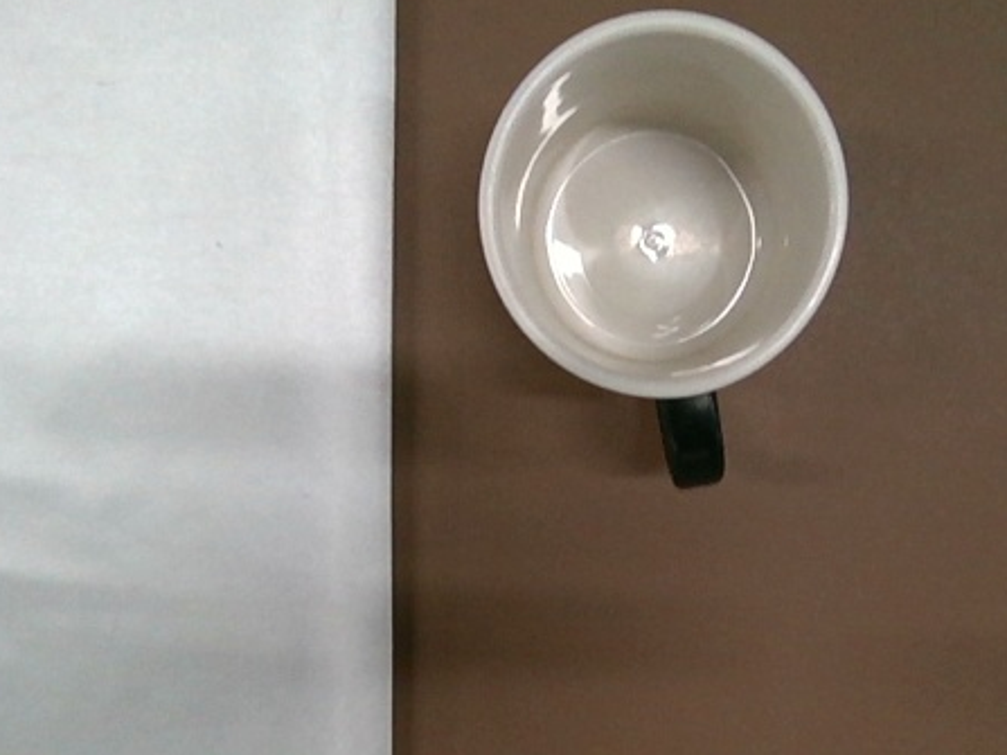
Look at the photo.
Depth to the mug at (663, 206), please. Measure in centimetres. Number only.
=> 29.9
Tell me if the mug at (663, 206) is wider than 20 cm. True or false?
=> False.
